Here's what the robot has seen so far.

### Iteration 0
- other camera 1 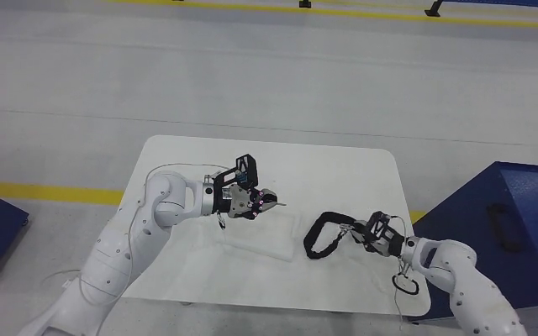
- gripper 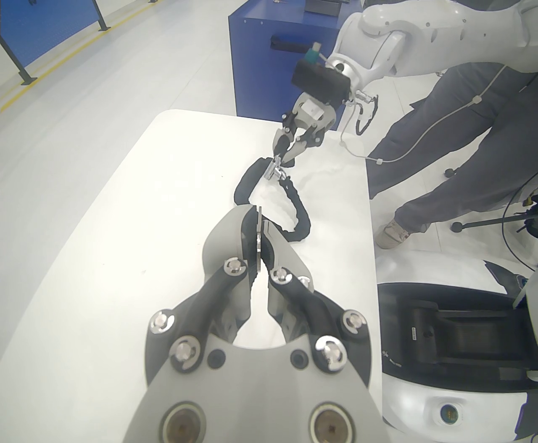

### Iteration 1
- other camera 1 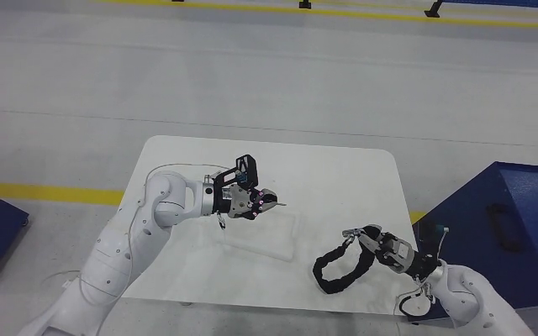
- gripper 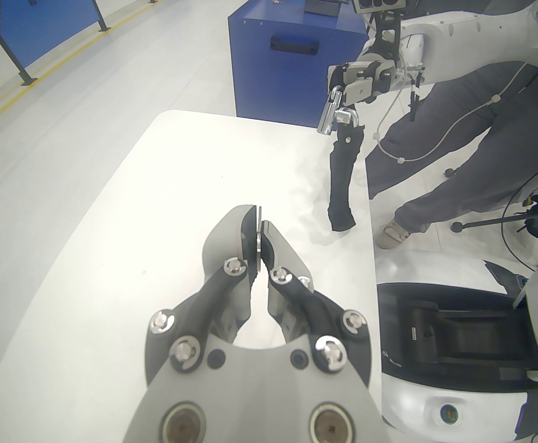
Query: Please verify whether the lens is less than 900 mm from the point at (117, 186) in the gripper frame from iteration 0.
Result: yes
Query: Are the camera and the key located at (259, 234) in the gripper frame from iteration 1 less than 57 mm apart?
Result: no

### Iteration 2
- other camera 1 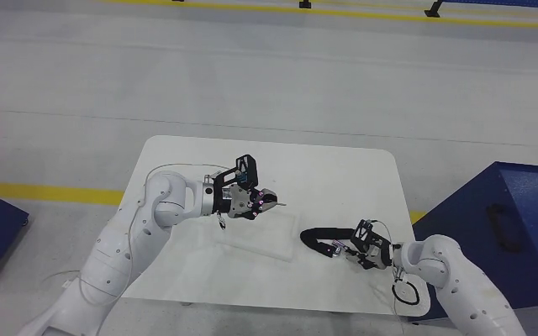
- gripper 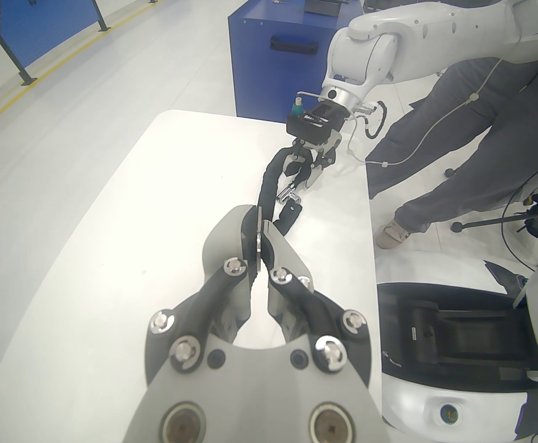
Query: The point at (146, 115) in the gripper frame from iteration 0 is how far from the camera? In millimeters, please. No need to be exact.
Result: 1555 mm
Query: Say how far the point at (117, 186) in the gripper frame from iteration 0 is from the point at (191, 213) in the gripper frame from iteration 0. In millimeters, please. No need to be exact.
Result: 195 mm
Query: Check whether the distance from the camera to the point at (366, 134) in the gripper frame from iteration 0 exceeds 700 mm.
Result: yes
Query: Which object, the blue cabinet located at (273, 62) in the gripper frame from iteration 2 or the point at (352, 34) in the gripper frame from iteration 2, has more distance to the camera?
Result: the blue cabinet located at (273, 62) in the gripper frame from iteration 2
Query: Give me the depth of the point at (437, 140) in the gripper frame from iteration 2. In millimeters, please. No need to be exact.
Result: 609 mm
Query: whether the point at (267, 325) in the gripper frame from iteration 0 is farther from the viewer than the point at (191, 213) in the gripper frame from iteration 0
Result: no
